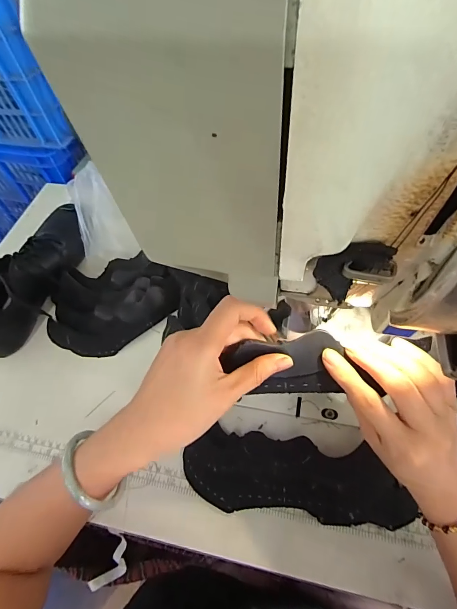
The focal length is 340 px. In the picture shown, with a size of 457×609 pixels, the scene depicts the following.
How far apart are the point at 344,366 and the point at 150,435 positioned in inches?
5.59

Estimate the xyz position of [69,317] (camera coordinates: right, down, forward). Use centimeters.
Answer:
(-23.7, 1.9, 51.0)

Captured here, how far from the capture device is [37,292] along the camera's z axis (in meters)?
0.502

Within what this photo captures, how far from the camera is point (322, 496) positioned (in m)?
0.355

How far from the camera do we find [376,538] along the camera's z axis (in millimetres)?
353

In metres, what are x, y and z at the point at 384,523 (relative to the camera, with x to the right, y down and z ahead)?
(0.159, 0.223, 0.349)

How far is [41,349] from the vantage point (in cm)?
49.6

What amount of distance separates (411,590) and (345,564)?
61 mm

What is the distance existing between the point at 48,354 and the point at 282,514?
1.222 feet

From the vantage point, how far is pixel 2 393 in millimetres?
467

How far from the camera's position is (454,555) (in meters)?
0.273

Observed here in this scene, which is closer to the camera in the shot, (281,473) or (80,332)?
(281,473)

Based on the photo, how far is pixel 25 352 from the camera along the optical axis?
497 millimetres

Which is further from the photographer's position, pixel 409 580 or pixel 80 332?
pixel 80 332

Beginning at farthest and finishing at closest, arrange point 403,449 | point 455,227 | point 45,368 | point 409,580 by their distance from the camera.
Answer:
point 45,368
point 409,580
point 403,449
point 455,227

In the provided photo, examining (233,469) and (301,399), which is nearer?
(233,469)

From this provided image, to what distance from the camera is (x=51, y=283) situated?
0.516 m

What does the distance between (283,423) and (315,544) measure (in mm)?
122

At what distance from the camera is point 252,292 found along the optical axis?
15.6 cm

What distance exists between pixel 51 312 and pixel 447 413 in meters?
0.529

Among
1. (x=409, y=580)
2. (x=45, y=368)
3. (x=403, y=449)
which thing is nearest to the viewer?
(x=403, y=449)

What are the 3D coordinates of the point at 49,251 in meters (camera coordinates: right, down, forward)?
(-0.273, -0.081, 0.521)

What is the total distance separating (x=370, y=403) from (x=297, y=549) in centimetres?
22.6
